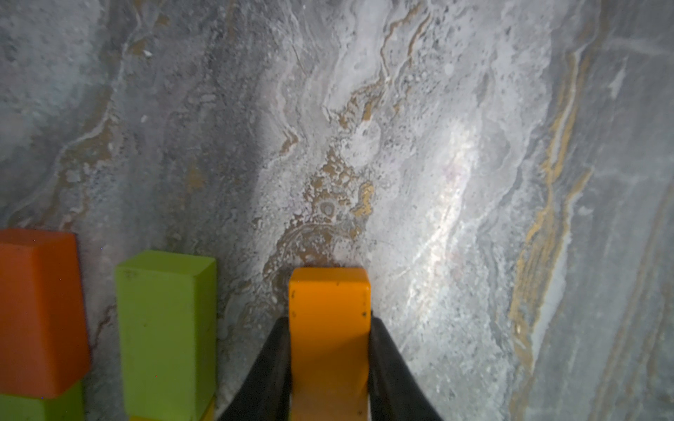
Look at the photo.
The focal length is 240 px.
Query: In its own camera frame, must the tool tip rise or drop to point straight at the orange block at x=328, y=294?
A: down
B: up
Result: B
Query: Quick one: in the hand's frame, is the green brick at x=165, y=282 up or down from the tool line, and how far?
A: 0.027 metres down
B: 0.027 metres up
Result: B
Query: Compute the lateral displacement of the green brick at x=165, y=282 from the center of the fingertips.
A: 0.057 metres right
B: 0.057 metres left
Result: B
